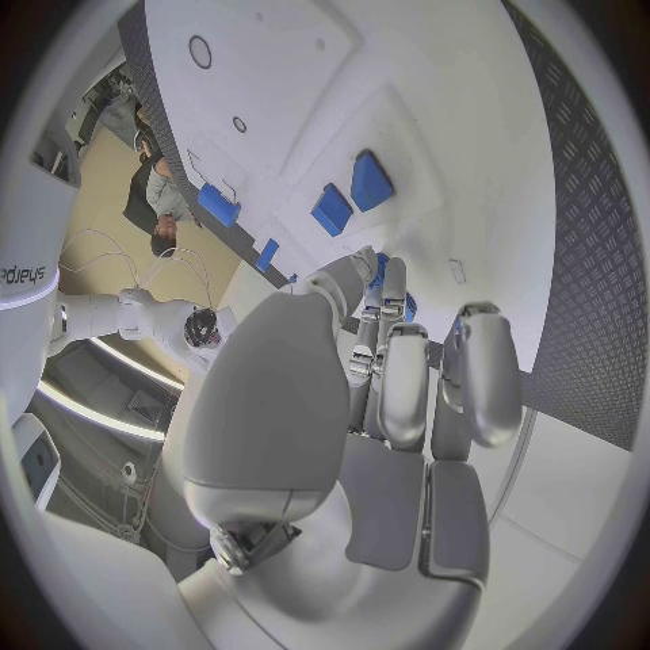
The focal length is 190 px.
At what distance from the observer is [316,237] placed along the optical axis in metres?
0.187

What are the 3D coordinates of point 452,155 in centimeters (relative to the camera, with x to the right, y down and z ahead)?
(5.3, -5.8, 5.4)

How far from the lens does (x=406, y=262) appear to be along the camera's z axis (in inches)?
5.30

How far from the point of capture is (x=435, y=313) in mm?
165

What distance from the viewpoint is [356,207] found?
11.0cm

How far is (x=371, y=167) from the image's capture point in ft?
0.248

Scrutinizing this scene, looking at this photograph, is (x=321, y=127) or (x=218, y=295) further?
(x=218, y=295)

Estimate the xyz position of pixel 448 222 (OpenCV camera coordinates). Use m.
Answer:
(0.068, -0.047, 0.084)

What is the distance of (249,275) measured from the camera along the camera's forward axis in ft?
5.813

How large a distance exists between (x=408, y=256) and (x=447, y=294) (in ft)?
0.143

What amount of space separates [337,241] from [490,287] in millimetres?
134

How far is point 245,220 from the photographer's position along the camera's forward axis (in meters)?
0.270

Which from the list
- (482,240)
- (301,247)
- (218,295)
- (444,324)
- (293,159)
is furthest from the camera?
(218,295)

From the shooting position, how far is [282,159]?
108mm

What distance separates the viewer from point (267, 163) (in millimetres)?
117

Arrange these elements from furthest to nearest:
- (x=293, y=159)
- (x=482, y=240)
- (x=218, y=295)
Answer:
(x=218, y=295) → (x=293, y=159) → (x=482, y=240)

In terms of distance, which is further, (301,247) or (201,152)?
(301,247)

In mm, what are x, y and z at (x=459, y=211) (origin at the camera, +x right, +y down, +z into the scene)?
(69, -48, 74)

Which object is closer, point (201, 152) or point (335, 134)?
point (335, 134)

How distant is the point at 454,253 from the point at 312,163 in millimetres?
104

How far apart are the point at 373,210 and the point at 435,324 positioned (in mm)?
128

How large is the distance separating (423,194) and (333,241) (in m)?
0.108

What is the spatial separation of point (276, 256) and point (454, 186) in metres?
0.268
